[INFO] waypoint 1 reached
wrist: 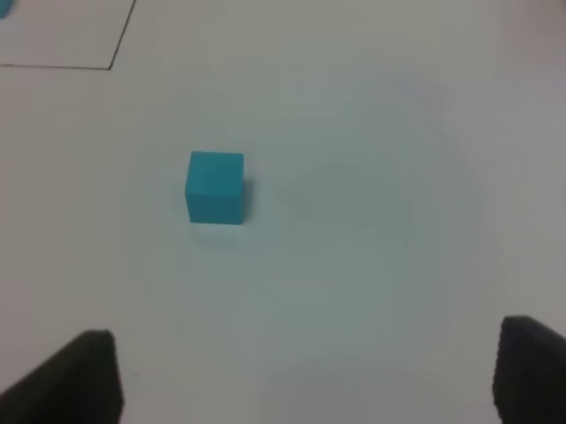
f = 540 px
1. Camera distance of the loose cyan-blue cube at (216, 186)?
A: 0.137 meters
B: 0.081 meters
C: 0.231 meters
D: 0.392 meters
D: 0.392 meters
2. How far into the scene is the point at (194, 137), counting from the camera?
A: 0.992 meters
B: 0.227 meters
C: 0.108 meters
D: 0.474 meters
D: 0.474 meters
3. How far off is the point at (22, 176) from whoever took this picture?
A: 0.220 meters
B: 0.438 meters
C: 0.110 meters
B: 0.438 meters
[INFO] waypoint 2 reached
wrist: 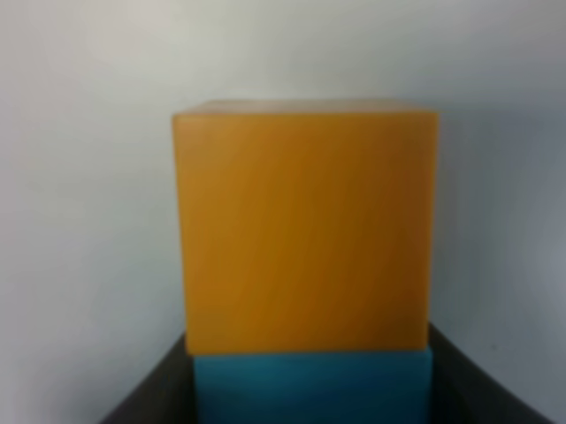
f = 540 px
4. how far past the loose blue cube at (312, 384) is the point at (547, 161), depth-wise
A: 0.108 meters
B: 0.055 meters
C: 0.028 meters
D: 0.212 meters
C: 0.028 meters
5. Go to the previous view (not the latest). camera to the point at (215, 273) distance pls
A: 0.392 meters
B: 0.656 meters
A: 0.392 meters
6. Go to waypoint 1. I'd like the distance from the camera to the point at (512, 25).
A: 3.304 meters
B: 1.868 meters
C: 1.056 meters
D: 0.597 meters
D: 0.597 meters
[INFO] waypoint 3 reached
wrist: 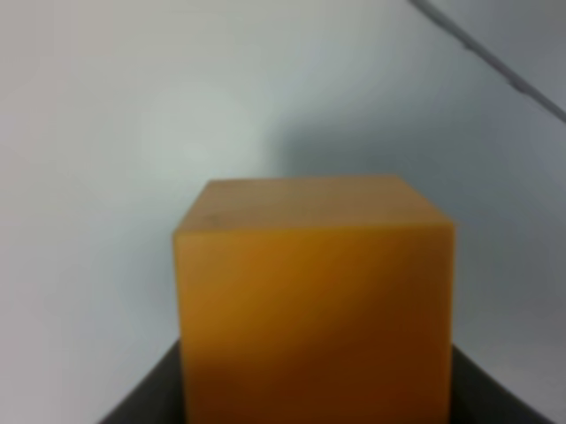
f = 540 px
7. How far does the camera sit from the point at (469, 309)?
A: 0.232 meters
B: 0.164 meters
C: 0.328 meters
B: 0.164 meters
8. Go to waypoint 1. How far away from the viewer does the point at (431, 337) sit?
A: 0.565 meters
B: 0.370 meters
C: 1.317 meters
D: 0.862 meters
B: 0.370 meters
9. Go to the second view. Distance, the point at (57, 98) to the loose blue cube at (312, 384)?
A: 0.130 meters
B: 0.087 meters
B: 0.087 meters
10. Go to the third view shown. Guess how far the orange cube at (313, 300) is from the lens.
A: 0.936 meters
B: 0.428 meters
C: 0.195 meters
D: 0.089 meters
D: 0.089 meters
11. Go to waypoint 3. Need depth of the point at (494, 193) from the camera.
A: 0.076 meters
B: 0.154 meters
B: 0.154 meters
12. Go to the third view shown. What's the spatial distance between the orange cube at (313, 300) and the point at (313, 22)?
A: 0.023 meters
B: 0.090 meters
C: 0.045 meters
B: 0.090 meters
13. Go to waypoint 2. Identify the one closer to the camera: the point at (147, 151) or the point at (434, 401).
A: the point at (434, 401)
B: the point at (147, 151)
A: the point at (434, 401)
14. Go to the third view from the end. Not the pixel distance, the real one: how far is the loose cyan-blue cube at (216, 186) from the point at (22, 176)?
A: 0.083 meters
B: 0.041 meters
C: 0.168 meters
C: 0.168 meters
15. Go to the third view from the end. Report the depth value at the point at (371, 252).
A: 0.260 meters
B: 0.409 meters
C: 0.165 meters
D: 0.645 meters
B: 0.409 meters
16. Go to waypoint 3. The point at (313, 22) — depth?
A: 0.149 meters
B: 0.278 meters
A: 0.149 meters
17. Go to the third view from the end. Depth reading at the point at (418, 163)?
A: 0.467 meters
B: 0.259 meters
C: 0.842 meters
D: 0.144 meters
A: 0.467 meters
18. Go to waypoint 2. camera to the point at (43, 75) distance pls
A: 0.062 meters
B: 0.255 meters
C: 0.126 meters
C: 0.126 meters
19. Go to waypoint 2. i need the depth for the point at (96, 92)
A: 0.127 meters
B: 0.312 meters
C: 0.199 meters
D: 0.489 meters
A: 0.127 meters
